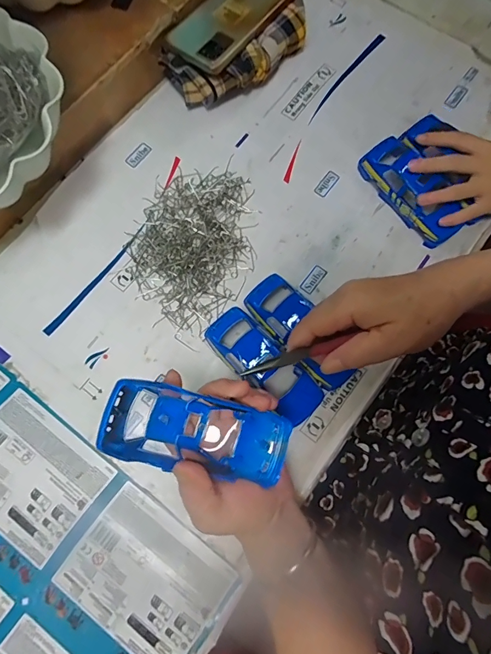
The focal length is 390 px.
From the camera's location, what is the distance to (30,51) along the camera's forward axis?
0.36m

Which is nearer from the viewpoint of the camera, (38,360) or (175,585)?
(175,585)

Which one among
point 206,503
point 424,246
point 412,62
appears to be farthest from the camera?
point 412,62

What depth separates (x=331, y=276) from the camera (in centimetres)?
42.0

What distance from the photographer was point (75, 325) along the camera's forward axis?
0.41m

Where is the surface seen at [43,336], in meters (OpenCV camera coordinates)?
(-0.211, 0.009, 0.403)

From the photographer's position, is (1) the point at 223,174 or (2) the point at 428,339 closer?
(2) the point at 428,339

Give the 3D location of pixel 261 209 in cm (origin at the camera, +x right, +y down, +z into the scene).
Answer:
(1.8, -13.2, 43.5)

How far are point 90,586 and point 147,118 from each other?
49.9 centimetres

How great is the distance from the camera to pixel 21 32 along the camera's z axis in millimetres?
350

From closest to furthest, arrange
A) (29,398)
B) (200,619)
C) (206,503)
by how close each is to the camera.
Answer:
1. (206,503)
2. (200,619)
3. (29,398)

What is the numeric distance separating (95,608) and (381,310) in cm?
35.5

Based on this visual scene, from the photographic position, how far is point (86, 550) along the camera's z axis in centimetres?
35.1

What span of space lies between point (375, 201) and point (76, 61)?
1.175 feet

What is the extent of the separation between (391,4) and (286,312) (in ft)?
1.50

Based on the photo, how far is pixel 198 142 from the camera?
45.6 centimetres

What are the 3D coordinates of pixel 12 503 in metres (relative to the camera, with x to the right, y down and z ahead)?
(-0.216, 0.164, 0.359)

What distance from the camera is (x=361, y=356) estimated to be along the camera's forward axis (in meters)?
0.28

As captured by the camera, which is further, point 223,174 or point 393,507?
point 223,174

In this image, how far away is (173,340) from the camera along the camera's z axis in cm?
40.3

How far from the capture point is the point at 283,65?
0.48m

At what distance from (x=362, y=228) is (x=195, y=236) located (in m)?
0.19

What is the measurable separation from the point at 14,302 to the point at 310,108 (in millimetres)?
405
